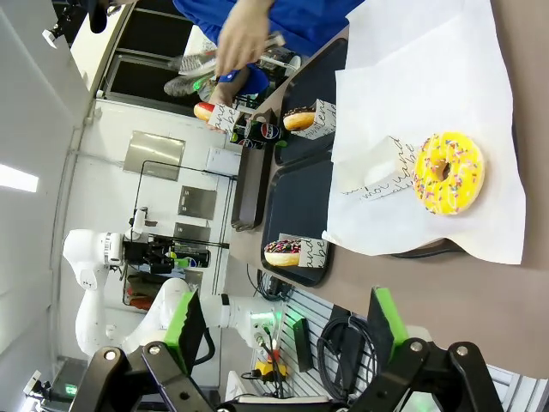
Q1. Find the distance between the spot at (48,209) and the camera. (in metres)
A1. 3.055 metres or so.

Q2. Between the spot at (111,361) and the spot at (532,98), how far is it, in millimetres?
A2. approx 386 millimetres

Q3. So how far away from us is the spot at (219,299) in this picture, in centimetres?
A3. Estimated at 102.9 centimetres.

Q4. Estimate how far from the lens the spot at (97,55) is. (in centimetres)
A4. About 345.1 centimetres from the camera.

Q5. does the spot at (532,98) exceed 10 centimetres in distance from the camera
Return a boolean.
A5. true

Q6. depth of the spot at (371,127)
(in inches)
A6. Its depth is about 16.2 inches.

